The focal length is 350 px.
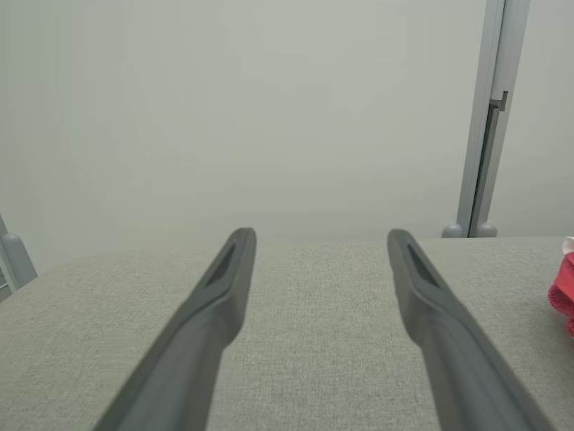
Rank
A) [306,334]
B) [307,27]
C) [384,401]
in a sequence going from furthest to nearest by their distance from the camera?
[307,27] → [306,334] → [384,401]

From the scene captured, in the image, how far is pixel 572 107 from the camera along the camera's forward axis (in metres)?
0.552

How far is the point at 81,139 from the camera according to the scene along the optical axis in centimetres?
71.5

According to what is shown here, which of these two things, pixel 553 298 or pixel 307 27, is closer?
pixel 553 298

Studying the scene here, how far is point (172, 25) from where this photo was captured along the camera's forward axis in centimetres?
60.2

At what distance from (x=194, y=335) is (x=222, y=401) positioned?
0.190m

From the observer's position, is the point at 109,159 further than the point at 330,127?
Yes

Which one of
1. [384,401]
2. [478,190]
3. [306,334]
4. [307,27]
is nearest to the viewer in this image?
[384,401]

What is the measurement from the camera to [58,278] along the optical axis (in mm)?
436

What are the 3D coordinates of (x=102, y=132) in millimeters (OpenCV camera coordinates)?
(-348, -158, 703)

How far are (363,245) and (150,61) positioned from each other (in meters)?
0.500

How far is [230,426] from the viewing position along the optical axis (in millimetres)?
216

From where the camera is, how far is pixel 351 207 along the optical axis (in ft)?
2.285

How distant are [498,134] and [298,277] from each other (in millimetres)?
495

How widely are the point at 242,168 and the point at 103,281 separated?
0.354 m

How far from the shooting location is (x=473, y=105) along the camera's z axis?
58.1cm

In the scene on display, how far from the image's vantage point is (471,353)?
60 millimetres

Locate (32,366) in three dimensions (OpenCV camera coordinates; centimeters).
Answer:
(-19.8, 11.8, 28.9)

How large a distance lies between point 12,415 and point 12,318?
14.6 centimetres

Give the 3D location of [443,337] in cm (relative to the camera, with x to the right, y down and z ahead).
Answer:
(3.1, 2.5, 6.6)

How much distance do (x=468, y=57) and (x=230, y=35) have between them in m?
0.403

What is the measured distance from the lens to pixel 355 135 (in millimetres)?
634

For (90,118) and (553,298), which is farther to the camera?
(90,118)
